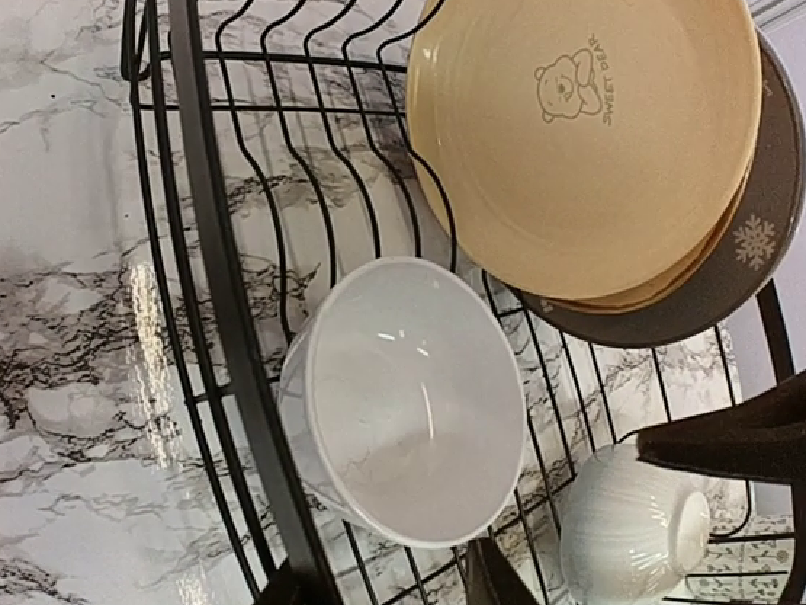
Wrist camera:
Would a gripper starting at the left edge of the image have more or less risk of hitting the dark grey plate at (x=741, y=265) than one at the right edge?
less

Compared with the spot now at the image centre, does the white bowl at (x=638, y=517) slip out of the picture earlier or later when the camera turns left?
earlier

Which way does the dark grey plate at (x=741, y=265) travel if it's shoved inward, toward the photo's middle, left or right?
left

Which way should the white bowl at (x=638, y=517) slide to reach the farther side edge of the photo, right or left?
left

